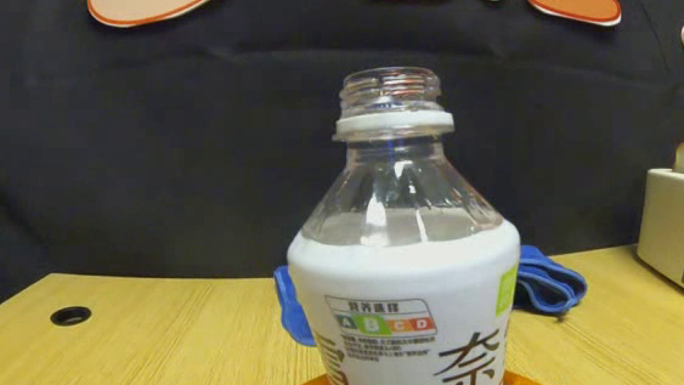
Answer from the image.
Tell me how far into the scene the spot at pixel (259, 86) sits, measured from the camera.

15.8 in

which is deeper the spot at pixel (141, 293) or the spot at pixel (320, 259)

the spot at pixel (141, 293)

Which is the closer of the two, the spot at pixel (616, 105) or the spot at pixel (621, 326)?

the spot at pixel (621, 326)

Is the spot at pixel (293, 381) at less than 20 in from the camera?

yes

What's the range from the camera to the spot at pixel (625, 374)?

8.1 in

